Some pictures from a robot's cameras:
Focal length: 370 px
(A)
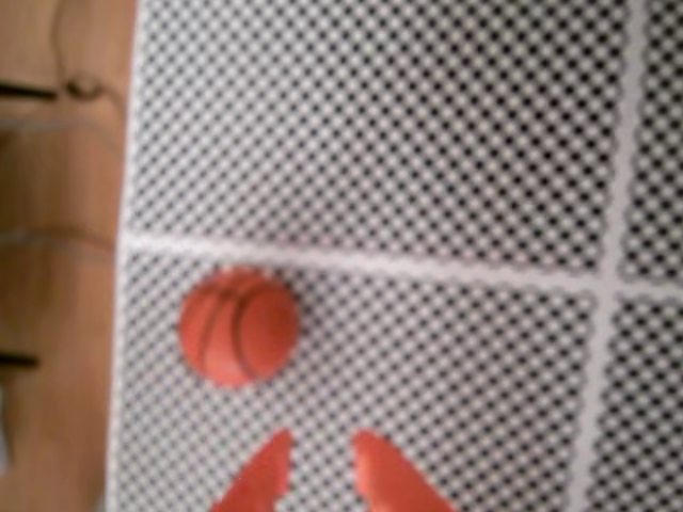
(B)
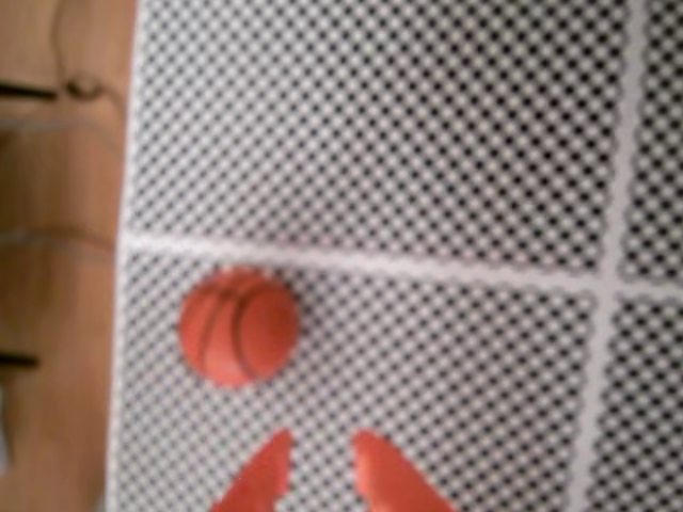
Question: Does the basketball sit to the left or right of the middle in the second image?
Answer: Left.

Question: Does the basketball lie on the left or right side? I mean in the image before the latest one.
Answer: Left.

